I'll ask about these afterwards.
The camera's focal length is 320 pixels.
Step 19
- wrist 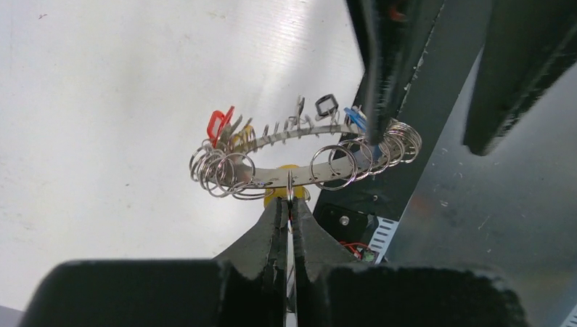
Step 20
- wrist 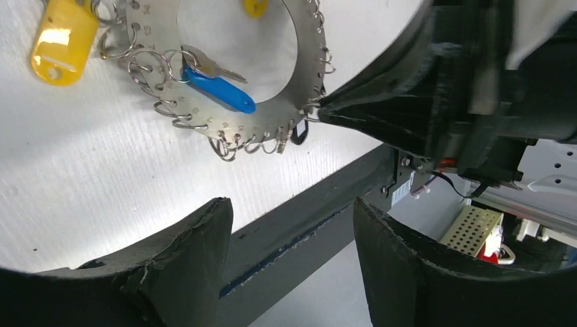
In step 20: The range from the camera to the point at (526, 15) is 0.113 meters.
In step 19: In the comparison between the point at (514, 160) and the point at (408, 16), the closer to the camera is the point at (408, 16).
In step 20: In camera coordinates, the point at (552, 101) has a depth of 0.132 meters.
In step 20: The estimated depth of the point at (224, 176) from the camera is 0.271 meters.
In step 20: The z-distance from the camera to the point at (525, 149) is 0.396 meters.
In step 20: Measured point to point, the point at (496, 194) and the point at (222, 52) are 0.766 meters apart.
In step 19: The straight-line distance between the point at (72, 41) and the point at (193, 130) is 0.187 meters.
